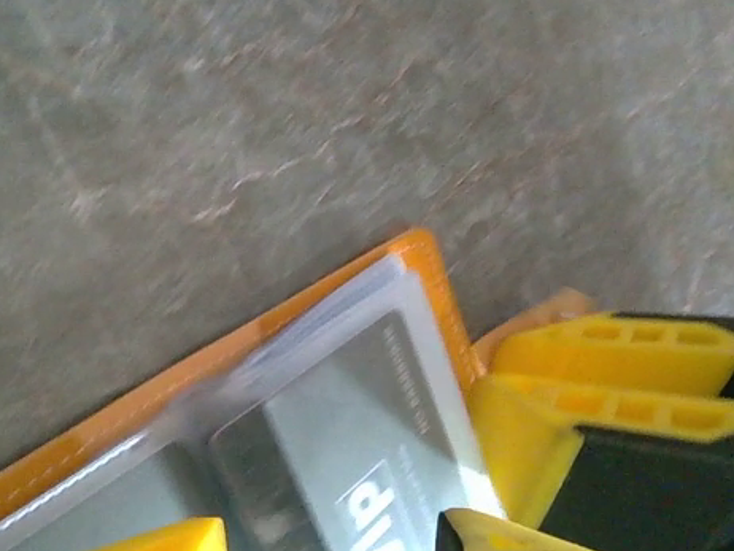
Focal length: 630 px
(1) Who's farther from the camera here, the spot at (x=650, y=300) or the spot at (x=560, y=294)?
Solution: The spot at (x=650, y=300)
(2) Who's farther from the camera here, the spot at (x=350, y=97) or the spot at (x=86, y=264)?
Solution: The spot at (x=350, y=97)
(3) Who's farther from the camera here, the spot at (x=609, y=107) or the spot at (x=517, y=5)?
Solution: The spot at (x=609, y=107)
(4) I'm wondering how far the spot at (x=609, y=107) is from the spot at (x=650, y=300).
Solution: About 85 millimetres
